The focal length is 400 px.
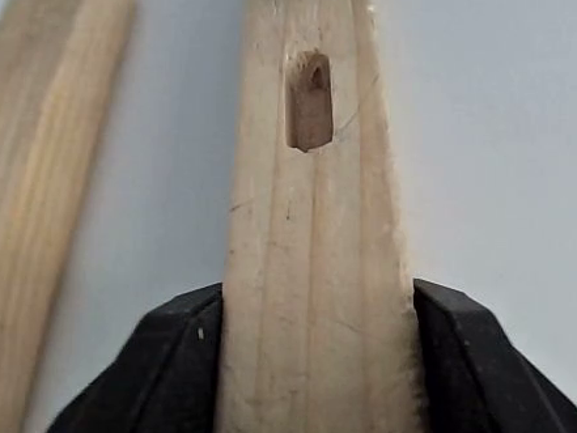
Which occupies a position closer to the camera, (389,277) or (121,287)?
(389,277)

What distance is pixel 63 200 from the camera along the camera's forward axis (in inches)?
5.09

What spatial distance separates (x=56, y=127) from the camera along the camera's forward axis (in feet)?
0.431

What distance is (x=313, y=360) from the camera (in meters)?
0.074

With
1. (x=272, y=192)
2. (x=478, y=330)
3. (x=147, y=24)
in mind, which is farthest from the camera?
(x=147, y=24)

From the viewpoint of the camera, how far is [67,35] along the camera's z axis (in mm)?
143

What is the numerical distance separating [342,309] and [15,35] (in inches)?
5.86

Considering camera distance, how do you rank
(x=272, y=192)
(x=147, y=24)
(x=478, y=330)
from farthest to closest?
(x=147, y=24)
(x=272, y=192)
(x=478, y=330)

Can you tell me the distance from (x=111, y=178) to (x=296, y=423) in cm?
10.6

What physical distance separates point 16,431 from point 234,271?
7.6 cm

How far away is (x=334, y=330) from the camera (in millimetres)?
76

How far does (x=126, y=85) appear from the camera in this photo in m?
0.160

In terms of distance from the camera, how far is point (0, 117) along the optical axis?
0.430 ft

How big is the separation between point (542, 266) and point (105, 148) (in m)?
0.142

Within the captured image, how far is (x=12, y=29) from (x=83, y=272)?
0.300 ft

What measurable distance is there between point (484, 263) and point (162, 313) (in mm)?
77

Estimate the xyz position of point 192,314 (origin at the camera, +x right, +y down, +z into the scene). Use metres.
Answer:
(-0.018, 0.018, 0.072)

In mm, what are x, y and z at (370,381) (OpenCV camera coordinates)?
(15, 31, 71)

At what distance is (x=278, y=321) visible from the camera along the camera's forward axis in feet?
0.261

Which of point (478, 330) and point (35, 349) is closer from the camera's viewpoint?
point (478, 330)

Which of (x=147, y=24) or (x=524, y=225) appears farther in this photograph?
(x=147, y=24)

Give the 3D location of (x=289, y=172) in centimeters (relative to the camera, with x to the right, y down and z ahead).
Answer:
(0.0, -1.1, 9.9)

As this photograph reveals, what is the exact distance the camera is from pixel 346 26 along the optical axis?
0.118m
